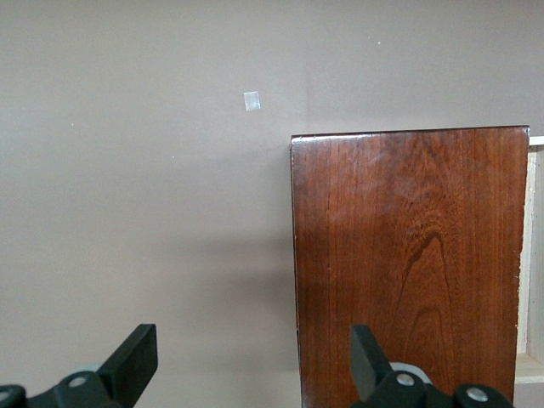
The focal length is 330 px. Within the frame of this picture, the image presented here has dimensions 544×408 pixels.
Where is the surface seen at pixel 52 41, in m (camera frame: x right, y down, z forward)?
(-0.372, -0.278, 0.546)

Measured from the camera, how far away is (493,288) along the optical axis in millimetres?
376

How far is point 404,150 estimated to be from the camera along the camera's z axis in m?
0.356

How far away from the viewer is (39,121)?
565mm

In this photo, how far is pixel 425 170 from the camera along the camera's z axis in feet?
1.177

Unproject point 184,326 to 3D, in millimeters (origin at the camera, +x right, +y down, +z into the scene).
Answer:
(-169, 223, 613)

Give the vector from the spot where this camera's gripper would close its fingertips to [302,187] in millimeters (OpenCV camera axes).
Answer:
(41, -85, 198)

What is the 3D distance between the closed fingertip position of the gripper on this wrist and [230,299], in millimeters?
457

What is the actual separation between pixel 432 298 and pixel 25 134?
0.687m

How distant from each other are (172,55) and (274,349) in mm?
551

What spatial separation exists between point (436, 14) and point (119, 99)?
0.542 metres

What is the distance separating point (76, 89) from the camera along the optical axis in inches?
21.90

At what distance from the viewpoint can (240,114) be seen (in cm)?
55.7

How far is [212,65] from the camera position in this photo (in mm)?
546

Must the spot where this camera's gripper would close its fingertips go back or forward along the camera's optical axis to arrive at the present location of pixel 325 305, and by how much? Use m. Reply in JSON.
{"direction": "forward", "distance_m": 0.218}

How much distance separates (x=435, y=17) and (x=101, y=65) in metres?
0.556

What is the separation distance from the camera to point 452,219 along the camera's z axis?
0.366 meters

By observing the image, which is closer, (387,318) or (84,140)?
(387,318)

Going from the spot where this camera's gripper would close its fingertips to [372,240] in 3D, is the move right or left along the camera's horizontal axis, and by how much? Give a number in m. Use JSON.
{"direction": "right", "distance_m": 0.121}

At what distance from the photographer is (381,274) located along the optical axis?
37.6 cm

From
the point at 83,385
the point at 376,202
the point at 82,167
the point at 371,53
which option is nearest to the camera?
the point at 83,385

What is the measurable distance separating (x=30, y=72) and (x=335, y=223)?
1.880 ft

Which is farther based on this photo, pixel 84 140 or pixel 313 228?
pixel 84 140

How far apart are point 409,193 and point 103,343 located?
1.989ft

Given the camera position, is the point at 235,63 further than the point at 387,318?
Yes

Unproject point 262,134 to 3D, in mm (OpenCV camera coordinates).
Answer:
(-21, -124, 561)

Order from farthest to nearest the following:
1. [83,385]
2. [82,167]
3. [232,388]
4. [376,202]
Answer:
[232,388]
[82,167]
[376,202]
[83,385]
